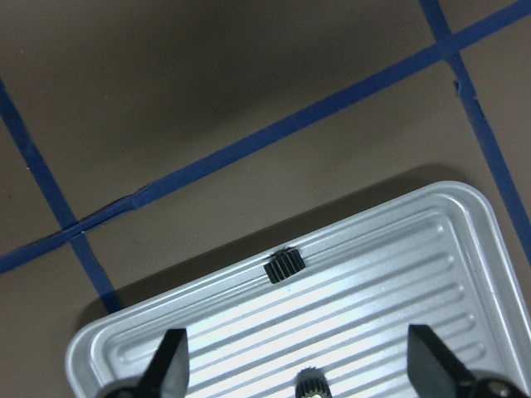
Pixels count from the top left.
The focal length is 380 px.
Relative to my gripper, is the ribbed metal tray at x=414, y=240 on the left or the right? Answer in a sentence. To reach the ribbed metal tray, the hand has to go right.
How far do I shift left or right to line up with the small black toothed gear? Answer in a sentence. Centering the tool tip on the small black toothed gear calls for a sideways translation of 2 millimeters to the left.
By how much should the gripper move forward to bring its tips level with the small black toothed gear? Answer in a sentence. Measured along the approach axis, the fingertips are short of the small black toothed gear by 59 millimeters.
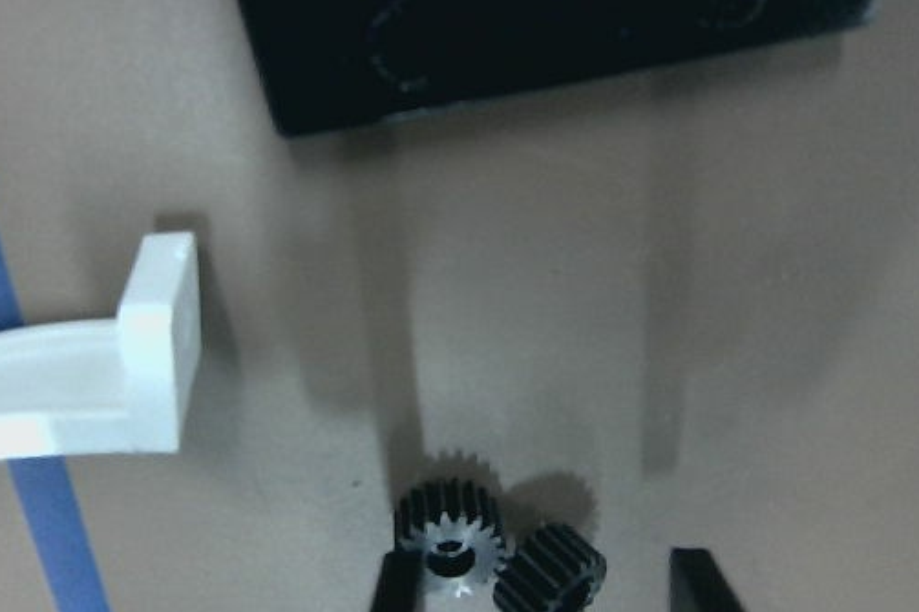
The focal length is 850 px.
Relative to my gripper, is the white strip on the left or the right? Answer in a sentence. To reach the white strip, the hand has to go left.
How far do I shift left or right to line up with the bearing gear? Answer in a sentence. Centering the tool tip on the bearing gear calls for a sideways translation of 18 millimeters to the left.
